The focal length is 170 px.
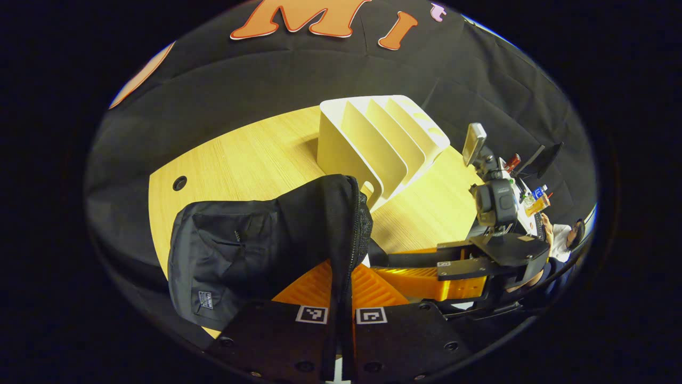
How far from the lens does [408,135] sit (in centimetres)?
34.4

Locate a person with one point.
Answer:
(562,240)

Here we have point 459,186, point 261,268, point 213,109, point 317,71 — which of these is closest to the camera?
point 261,268

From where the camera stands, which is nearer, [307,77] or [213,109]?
[213,109]

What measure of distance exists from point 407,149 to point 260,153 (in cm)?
38.4

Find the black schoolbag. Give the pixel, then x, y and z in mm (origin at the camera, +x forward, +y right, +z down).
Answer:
(250, 245), at (248, -150, 96)

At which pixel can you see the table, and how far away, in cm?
(240, 160), 40.2 cm

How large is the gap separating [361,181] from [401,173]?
88 mm

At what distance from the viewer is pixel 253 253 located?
24.4 centimetres

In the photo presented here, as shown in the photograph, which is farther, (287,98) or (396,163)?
(287,98)

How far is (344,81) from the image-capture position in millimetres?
500

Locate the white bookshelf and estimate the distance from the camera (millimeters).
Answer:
(373, 144), 345 millimeters

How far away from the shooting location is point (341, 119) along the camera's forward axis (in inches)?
14.57

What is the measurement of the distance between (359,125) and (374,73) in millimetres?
449

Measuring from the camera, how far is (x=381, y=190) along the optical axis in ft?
0.912

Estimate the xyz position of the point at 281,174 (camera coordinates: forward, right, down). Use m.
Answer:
(0.398, -0.143, -0.057)

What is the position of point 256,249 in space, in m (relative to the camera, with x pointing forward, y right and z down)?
(0.248, -0.141, 0.102)

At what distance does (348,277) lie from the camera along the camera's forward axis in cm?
10.8

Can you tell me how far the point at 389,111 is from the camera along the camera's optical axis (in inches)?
16.68

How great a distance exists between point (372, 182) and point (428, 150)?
0.242 m

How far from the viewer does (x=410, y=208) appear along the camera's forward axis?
41.1 cm
